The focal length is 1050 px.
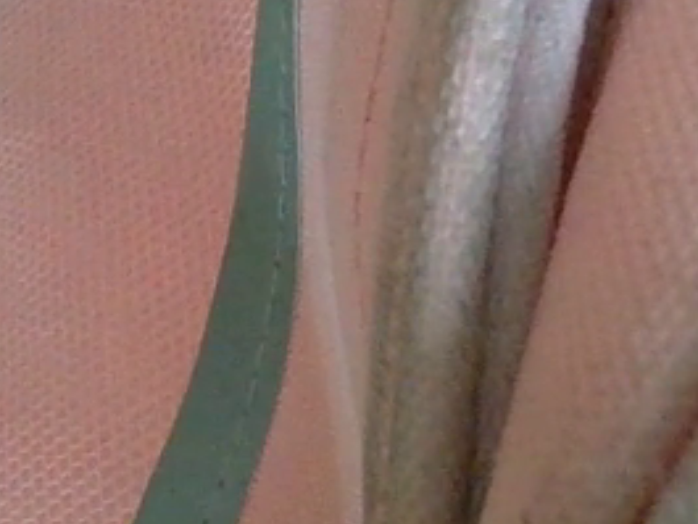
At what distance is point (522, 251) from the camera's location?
0.067m

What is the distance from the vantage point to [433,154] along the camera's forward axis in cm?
6.6

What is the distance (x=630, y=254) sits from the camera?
62 millimetres

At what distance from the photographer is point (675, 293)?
60 mm

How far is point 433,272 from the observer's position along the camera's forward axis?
2.61 inches

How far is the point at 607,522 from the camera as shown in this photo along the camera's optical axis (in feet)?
0.199

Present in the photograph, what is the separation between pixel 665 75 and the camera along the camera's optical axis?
0.065 metres

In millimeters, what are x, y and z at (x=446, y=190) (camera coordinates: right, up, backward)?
(6, 5, -66)

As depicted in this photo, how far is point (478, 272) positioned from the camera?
66 millimetres

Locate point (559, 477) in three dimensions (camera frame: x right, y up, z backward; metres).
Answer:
(0.012, -0.013, -0.061)

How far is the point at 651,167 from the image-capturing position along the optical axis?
2.48 inches

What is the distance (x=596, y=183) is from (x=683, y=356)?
1.3 centimetres

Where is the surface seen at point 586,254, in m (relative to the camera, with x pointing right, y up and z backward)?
(0.015, 0.000, -0.064)
